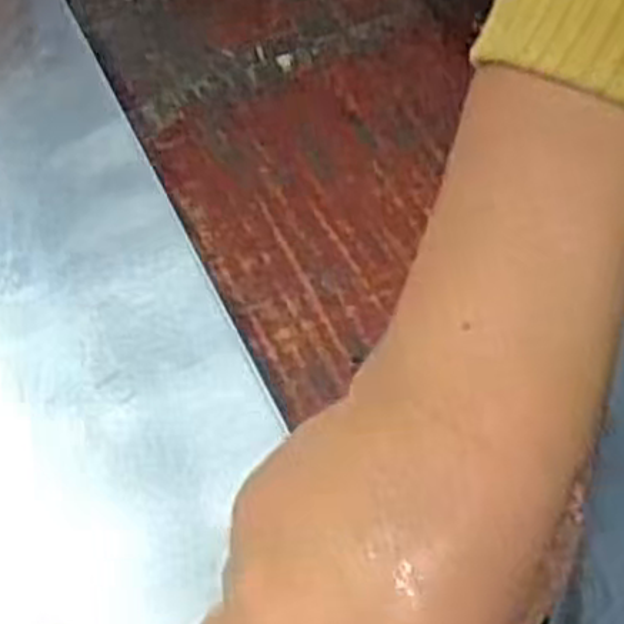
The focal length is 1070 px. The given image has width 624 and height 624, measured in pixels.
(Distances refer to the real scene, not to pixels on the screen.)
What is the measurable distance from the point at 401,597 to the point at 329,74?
4.989 ft

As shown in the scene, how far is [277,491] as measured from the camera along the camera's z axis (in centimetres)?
30.5

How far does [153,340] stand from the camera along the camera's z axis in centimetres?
52.6

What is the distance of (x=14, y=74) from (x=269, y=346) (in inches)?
32.74

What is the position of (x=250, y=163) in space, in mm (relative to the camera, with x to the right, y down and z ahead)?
(-94, -223, 1603)

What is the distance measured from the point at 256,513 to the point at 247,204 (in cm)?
125.7

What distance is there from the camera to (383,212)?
156.3 cm

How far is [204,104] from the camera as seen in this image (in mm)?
1666

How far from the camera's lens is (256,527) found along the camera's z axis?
303 millimetres

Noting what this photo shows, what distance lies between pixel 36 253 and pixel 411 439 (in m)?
0.319

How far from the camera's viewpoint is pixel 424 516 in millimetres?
277

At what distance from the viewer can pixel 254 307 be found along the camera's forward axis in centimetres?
145.6

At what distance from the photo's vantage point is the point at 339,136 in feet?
5.448

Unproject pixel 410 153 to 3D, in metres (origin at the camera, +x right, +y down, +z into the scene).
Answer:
(0.138, -0.231, 1.594)

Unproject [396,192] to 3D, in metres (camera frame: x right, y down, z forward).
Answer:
(0.116, -0.173, 1.570)

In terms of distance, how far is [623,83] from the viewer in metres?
0.277
